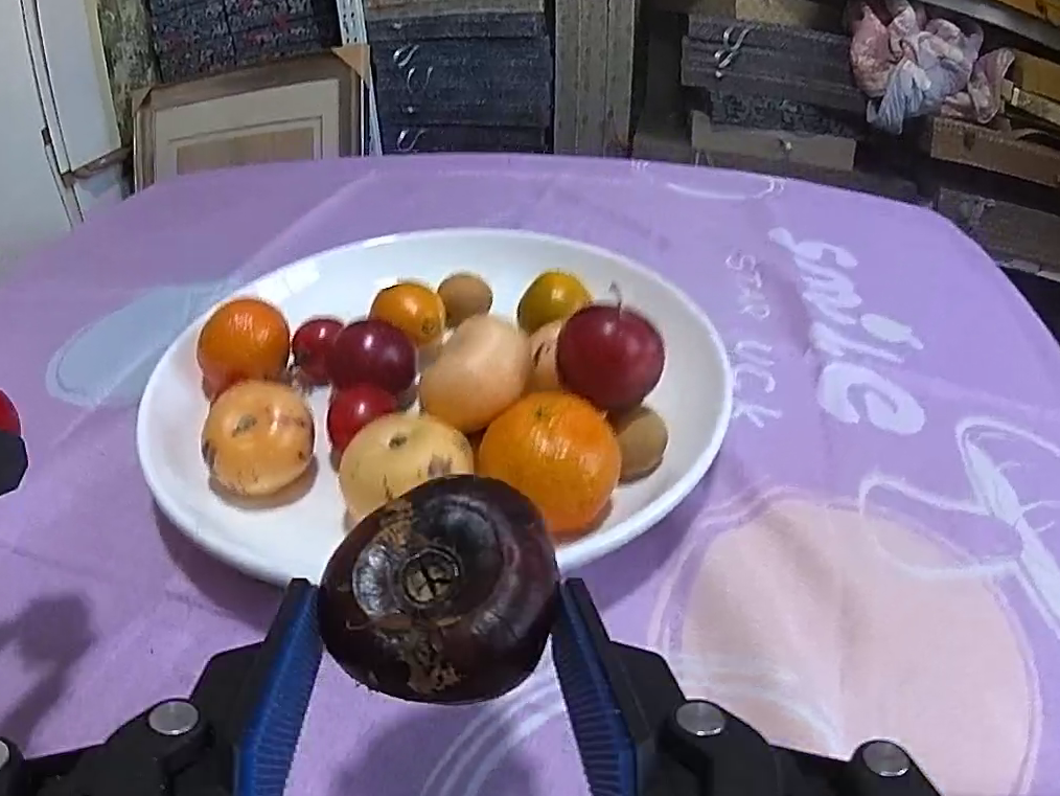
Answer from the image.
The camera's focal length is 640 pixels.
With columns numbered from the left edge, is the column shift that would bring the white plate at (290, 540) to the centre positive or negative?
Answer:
Positive.
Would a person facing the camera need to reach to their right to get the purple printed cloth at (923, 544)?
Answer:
No.
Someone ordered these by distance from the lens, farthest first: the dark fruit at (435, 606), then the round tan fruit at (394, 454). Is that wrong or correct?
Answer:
Wrong.
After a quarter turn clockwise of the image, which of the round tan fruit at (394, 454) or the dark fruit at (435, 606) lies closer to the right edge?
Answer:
The round tan fruit.
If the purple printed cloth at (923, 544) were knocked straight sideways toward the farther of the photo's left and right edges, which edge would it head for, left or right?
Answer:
Left.
